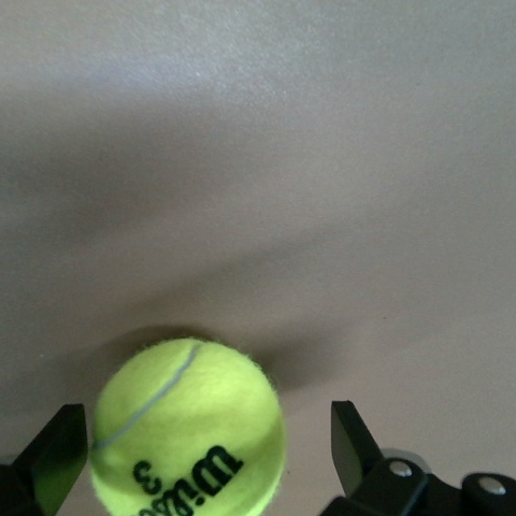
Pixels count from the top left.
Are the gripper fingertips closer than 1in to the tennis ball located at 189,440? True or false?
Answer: False.
